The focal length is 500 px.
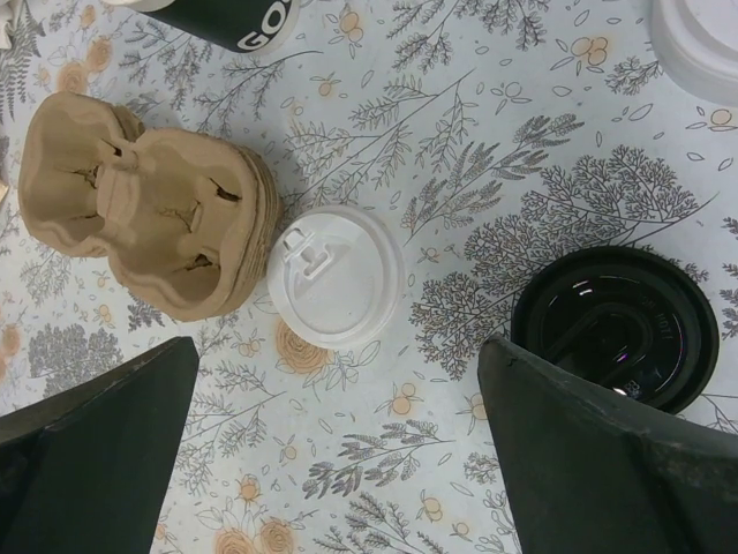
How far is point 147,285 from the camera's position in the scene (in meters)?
0.295

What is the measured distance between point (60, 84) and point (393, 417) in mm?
405

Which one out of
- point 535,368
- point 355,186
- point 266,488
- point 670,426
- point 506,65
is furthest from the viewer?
point 266,488

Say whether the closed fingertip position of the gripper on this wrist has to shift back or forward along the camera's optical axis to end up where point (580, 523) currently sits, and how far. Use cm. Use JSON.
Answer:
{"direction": "back", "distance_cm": 5.9}

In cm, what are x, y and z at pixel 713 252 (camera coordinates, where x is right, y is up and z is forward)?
(15.8, 1.1, 23.7)

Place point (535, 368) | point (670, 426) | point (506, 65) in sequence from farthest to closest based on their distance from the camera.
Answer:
point (506, 65) > point (535, 368) > point (670, 426)

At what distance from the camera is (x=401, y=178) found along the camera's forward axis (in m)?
0.298

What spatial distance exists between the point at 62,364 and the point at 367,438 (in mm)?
300

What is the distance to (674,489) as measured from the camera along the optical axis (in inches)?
2.58

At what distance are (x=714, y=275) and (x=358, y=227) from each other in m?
0.176

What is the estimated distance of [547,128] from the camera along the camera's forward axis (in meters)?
0.266

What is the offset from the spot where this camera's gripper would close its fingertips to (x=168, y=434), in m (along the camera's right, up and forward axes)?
(-0.041, -0.021, -0.024)

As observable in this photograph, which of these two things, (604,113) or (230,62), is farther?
(230,62)

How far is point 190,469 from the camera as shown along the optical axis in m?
0.370

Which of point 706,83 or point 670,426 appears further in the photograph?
point 706,83

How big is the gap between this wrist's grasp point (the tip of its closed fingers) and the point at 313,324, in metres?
0.159

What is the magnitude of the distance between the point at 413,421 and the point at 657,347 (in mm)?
135

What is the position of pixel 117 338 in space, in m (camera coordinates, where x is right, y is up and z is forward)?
(-0.210, -0.051, 0.400)

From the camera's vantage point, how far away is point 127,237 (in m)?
0.310

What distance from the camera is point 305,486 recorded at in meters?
0.328

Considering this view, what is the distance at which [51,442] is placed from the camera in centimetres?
7.4

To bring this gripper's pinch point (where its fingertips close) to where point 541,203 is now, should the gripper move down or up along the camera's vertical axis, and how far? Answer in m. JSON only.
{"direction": "up", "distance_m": 0.058}

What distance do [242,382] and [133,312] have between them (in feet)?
0.394

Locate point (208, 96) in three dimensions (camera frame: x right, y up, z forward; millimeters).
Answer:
(-118, 132, 357)

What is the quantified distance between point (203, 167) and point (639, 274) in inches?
9.27

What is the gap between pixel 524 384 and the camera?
117mm

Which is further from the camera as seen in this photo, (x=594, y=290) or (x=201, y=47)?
(x=201, y=47)
